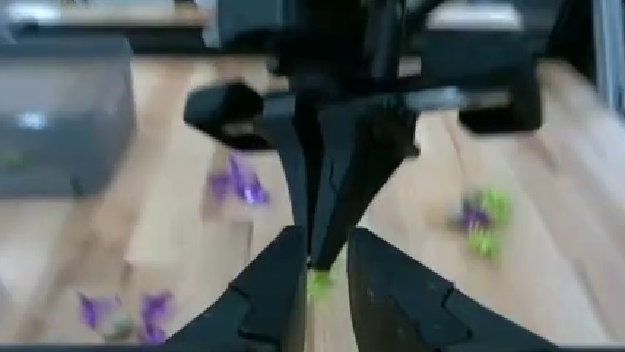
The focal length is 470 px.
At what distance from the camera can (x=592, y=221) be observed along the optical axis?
374 millimetres

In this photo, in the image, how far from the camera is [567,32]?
570 mm

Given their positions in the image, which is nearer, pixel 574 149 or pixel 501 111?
pixel 501 111

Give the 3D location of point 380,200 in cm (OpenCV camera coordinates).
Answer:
(5.3, 2.0, 38.2)

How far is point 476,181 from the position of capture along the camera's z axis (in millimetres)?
407

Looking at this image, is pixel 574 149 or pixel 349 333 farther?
pixel 574 149

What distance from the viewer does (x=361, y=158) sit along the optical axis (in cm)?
22.2

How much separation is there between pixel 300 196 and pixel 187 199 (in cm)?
16.7

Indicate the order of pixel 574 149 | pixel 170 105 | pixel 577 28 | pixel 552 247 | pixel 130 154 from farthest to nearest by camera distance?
pixel 577 28
pixel 170 105
pixel 574 149
pixel 130 154
pixel 552 247

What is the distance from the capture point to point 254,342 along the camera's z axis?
0.190ft

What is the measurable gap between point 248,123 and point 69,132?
0.15m

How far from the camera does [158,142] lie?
1.423 feet

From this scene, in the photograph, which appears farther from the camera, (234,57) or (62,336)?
(234,57)

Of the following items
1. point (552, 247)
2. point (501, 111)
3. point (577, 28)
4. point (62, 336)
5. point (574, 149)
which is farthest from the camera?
point (577, 28)

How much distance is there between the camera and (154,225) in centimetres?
35.1

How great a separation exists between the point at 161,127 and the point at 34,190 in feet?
0.42

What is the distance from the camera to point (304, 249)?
9.3 centimetres

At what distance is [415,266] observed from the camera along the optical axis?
85 millimetres

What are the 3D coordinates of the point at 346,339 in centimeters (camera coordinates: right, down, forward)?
(2.0, 9.8, 28.6)

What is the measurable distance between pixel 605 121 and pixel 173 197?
42.6cm

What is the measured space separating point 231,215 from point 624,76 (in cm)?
44.1

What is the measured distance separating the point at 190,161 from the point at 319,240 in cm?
22.2

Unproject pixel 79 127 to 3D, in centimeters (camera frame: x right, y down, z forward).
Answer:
(-17.2, -3.5, 33.7)
